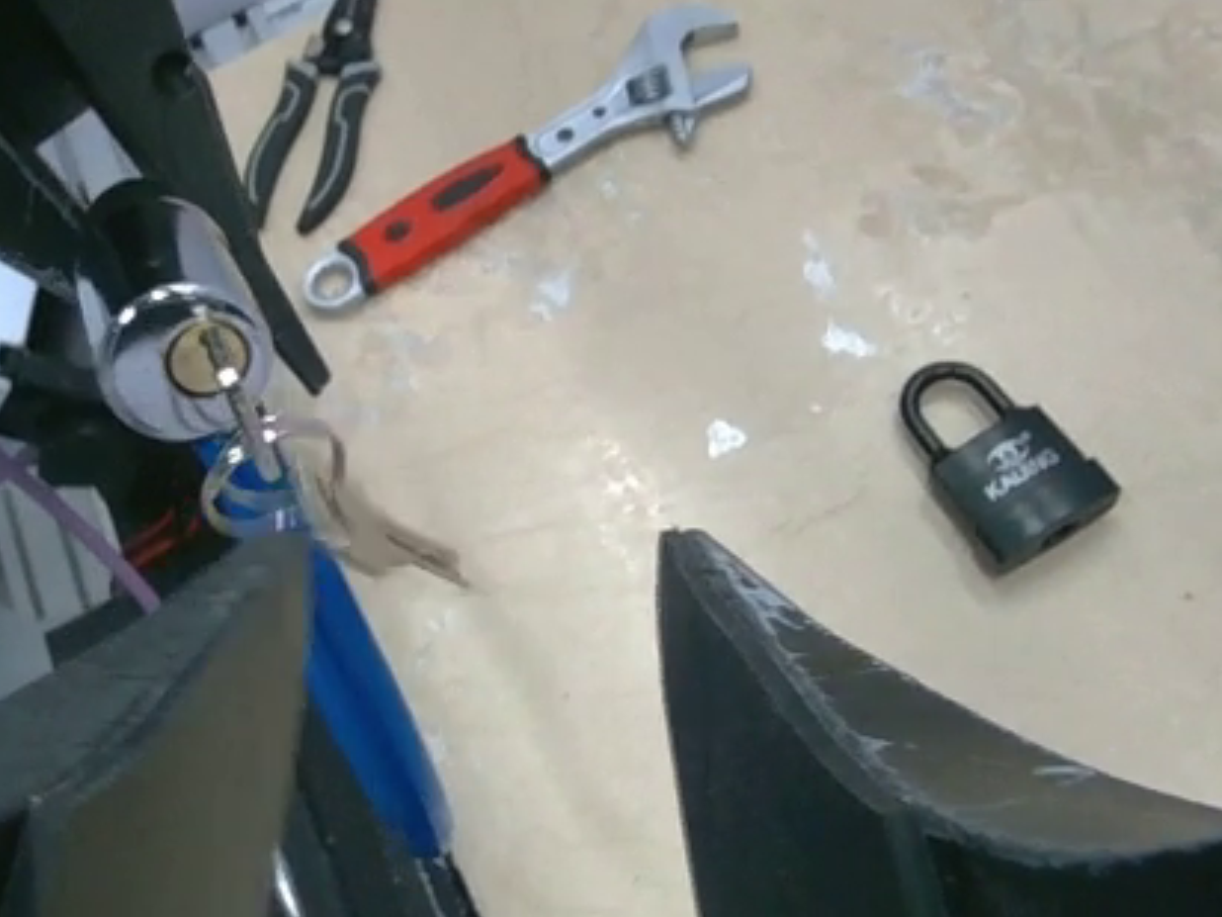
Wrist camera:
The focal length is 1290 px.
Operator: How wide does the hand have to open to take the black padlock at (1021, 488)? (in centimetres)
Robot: 5.4
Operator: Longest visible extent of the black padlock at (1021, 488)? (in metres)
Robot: 0.091
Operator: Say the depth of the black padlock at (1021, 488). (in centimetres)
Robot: 50.2
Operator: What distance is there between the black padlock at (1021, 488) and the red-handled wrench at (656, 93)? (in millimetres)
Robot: 261
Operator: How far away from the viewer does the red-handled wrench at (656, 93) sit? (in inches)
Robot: 25.3
